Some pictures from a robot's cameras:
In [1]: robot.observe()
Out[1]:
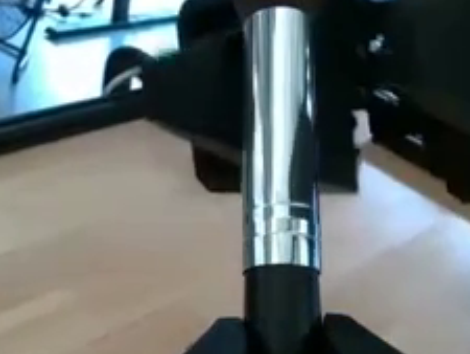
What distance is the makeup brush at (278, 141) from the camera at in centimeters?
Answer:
Around 10.3 cm.
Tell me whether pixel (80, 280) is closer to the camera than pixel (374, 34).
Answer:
No.
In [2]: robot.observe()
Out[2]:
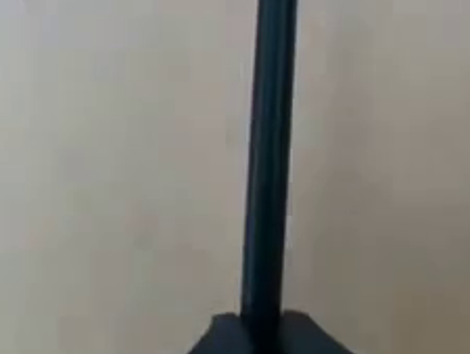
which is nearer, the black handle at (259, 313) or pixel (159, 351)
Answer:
The black handle at (259, 313).
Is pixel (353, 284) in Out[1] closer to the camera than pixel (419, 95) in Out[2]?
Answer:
No.
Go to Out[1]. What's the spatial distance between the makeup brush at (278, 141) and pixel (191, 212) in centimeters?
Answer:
Around 39.9 cm.
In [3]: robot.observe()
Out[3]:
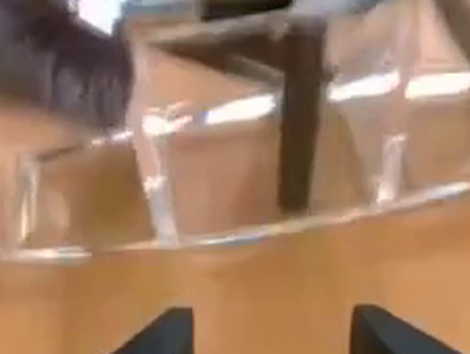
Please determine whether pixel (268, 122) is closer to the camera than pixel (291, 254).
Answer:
No.
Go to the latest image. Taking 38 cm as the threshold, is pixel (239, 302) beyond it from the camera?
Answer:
No.
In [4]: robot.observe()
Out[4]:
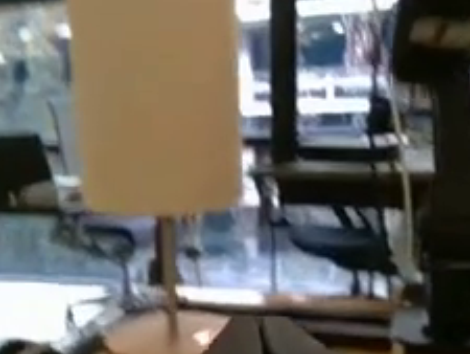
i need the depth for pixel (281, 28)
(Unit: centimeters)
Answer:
Around 109.5 cm.
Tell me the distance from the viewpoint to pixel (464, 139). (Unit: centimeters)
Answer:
Around 68.8 cm.
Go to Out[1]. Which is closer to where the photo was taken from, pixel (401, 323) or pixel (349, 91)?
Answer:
Pixel (349, 91).
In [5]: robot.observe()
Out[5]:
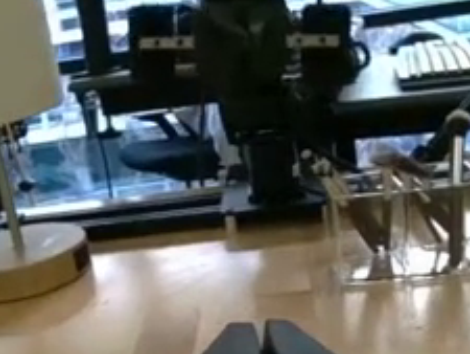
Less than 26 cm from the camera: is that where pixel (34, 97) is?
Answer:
No.
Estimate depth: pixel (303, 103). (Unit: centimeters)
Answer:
Around 72.0 cm.
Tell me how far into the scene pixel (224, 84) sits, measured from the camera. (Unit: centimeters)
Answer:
Around 56.7 cm.
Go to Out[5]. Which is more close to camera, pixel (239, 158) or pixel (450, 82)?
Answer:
Pixel (239, 158).
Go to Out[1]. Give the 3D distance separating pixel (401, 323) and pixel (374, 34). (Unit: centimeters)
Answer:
Around 32.2 cm.
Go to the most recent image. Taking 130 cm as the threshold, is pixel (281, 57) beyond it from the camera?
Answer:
No.
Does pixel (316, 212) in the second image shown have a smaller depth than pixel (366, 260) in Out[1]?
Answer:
Yes.
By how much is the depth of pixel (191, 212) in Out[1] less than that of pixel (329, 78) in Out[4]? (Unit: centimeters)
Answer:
249.0 cm.
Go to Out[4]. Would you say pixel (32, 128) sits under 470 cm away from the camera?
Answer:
Yes.
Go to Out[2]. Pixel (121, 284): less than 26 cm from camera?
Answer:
Yes.
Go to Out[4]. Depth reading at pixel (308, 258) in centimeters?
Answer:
Around 283.8 cm.
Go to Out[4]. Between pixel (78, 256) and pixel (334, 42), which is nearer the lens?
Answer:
Pixel (334, 42).
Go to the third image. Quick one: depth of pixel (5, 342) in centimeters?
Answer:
Around 20.3 cm.
